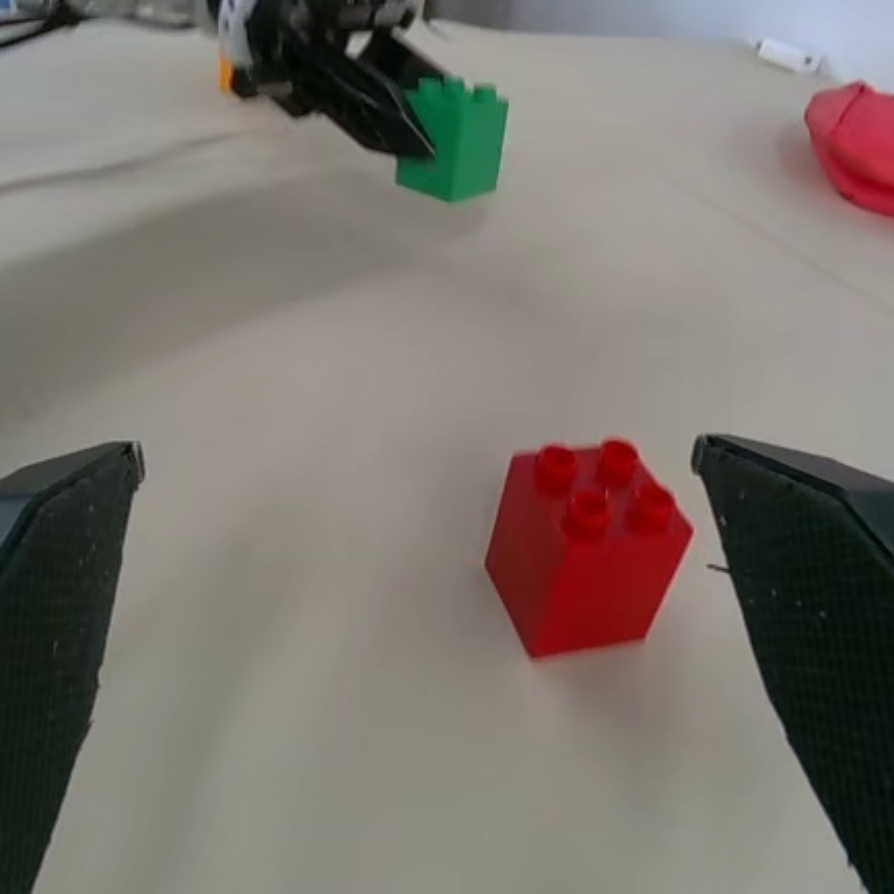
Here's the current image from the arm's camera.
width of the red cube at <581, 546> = 5.1 centimeters
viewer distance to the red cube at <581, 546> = 17.1 centimeters
